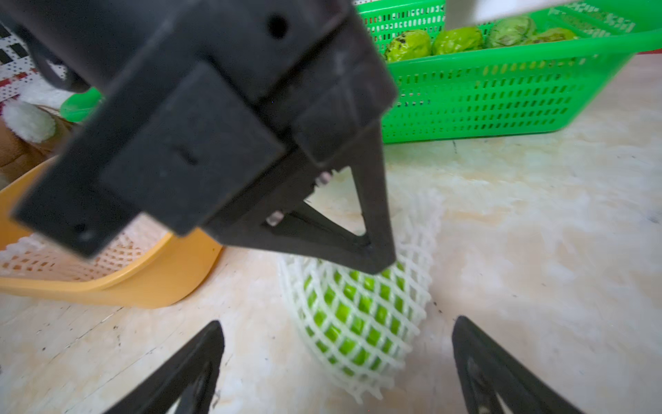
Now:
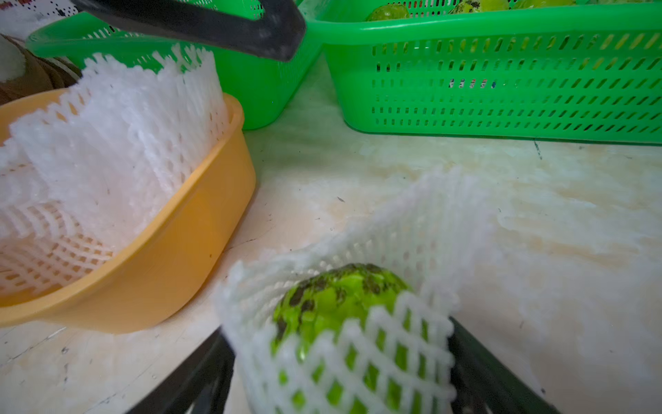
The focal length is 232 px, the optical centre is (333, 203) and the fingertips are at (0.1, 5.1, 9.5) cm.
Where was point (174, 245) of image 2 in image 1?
[187, 240]
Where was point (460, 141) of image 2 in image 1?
[398, 147]
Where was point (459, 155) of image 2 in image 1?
[396, 157]
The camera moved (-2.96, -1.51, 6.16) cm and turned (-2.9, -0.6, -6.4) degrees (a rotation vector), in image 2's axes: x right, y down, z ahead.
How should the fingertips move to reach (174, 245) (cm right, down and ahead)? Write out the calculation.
In image 1: (187, 240)
Lens distortion: small
With the camera's turn undone = (187, 240) rotated by (2.9, 0.6, 6.4) degrees = (189, 212)
Shift in y = 212 - 245 = -33 px
Pixels from centre = 212 - 203 = 9 px
Depth = (focal length · move down - pixels from centre · move ahead) / shift = (232 · (-1.51) - 9 · 6.16) / (-33) = (-350.32 - 55.44) / (-33) = -405.76 / (-33) = 12.3 cm
Right of the camera = (x - centre x) · depth / focal length = (174 - 333) · 12.3 / 232 = -8.4 cm
Down from the camera = (y - centre y) · depth / focal length = (245 - 203) · 12.3 / 232 = 2.2 cm
Offset = (right, down, depth) - fingertips = (-8.4, 2.2, 12.3) - (0.1, 5.1, 9.5) = (-8.5, -2.9, 2.8) cm
Between the fingers? no
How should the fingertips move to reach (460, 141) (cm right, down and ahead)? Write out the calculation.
In image 1: (398, 147)
Lens distortion: small
With the camera's turn undone = (398, 147) rotated by (2.9, 0.6, 6.4) degrees = (408, 142)
Shift in x = 408 - 460 = -52 px
Pixels from centre = 408 - 333 = 75 px
Depth = (focal length · move right - pixels from centre · move ahead) / shift = (232 · (-2.96) - 75 · 6.16) / (-52) = (-686.72 - 462) / (-52) = -1148.72 / (-52) = 22.1 cm
Right of the camera ≈ 12.1 cm
Down from the camera ≈ -5.5 cm
Offset = (right, down, depth) - fingertips = (12.1, -5.5, 22.1) - (0.1, 5.1, 9.5) = (12.0, -10.6, 12.6) cm
Between the fingers? no
